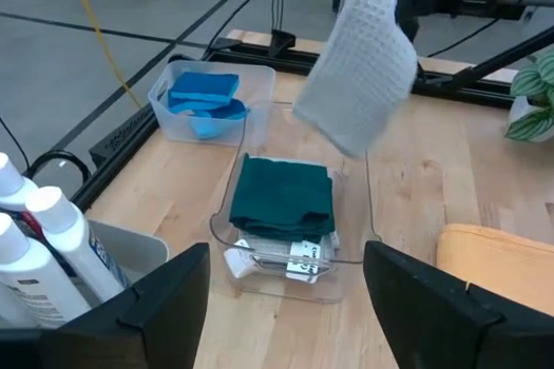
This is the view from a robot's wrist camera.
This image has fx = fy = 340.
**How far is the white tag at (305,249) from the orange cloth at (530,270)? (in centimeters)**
Roughly 26.0 centimeters in a straight line.

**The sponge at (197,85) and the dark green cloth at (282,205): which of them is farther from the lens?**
The more distant is the sponge.

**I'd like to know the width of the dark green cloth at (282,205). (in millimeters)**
119 millimeters, roughly.

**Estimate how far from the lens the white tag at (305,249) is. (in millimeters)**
Close to 409 millimeters.

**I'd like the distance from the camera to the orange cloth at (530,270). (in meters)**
Its depth is about 0.392 meters.

